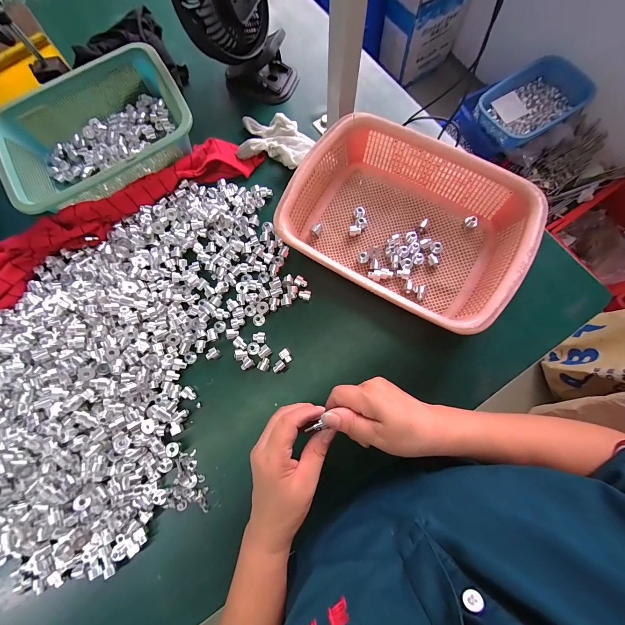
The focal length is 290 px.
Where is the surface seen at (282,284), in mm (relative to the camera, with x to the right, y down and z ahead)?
(-43, -39, 412)

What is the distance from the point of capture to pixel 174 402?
15.01 inches

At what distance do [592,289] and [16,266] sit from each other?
2.665 ft

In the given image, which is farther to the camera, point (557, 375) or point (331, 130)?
point (557, 375)

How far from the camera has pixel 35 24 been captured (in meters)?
0.53

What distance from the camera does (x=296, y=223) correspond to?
406mm

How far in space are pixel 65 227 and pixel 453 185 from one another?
0.56 meters

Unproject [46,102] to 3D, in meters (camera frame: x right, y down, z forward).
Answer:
(-0.416, -0.328, 0.454)

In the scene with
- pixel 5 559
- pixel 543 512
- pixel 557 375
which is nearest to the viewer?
pixel 543 512

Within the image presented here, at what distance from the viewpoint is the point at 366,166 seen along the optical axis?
445 mm

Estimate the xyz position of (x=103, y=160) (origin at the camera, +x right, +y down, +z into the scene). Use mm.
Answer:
(-333, -242, 462)

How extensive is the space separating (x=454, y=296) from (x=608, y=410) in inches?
23.97

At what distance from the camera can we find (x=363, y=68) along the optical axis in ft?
1.63

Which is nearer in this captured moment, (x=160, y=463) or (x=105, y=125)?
(x=160, y=463)

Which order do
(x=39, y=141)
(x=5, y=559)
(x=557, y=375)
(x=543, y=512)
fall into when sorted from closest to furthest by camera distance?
(x=543, y=512) < (x=5, y=559) < (x=39, y=141) < (x=557, y=375)

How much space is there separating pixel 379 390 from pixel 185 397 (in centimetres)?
25.2

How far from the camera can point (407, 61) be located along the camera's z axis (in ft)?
3.85

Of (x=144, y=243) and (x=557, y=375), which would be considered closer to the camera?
(x=144, y=243)

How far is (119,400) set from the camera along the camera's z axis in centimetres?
36.8

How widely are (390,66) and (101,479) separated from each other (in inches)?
64.48

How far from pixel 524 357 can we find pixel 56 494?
595mm

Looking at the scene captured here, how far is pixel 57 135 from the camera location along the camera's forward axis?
0.48 metres

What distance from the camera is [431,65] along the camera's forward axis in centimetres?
123.0
